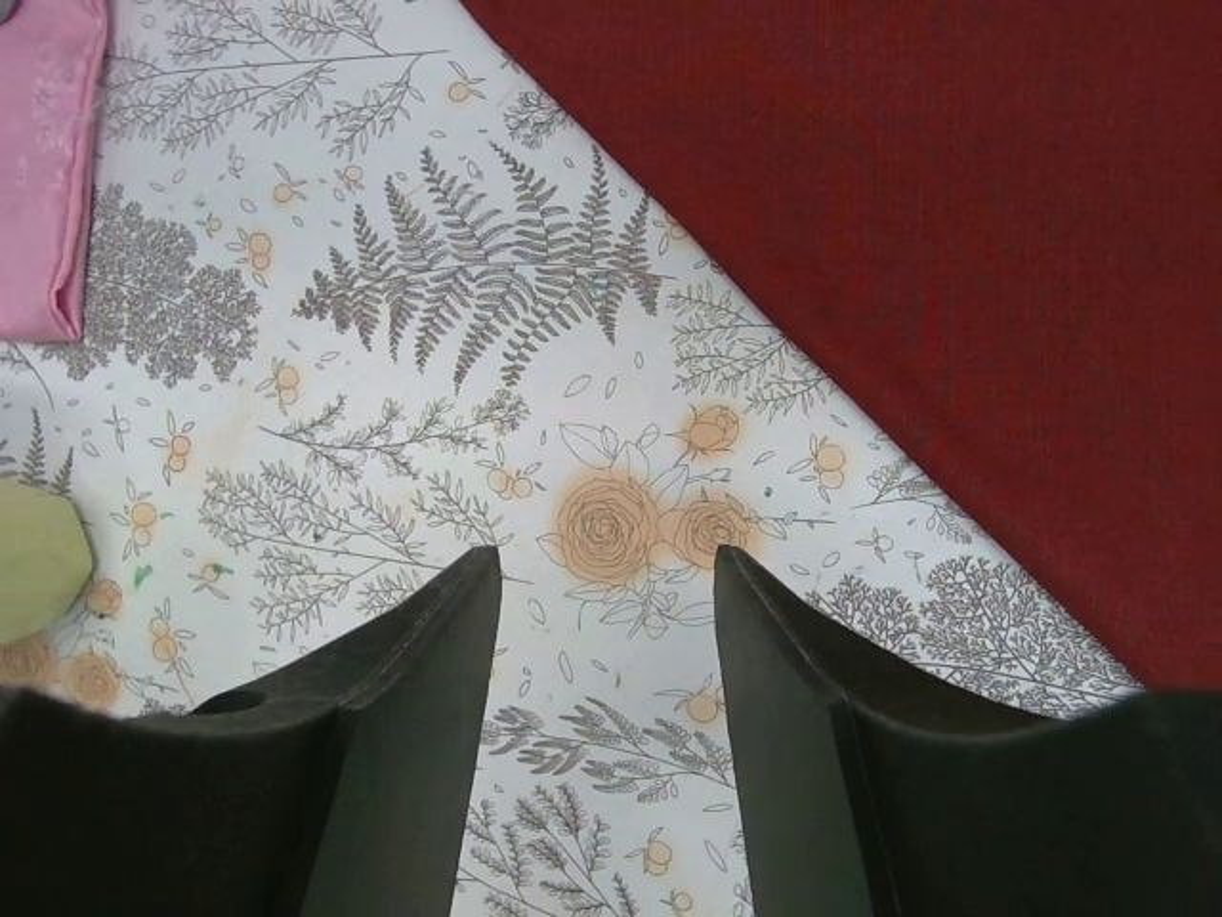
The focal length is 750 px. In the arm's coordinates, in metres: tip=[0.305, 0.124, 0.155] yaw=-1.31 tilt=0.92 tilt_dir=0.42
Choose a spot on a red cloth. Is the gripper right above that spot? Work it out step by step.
Red cloth: at (961, 191)
Spot straight below the gripper: (685, 527)
Gap right in the picture ~ 0.100 m
Gap up in the picture ~ 0.121 m
Picture right, in the arm's axes = (cos(yaw), sin(yaw)) = (cos(-1.31), sin(-1.31)) = (0.258, -0.966)
Picture up, in the arm's axes = (-sin(yaw), cos(yaw)) = (0.966, 0.258)
Move = gap right * picture right + gap up * picture up = 0.100 * (0.258, -0.966) + 0.121 * (0.966, 0.258) = (0.143, -0.065) m
New position = tip + move = (0.305, 0.124) + (0.143, -0.065) = (0.448, 0.059) m
Length of the move = sqrt(0.143**2 + (-0.065)**2) = 0.157 m
Lined up (within 0.02 m)? 0.157 >= 0.02, so no
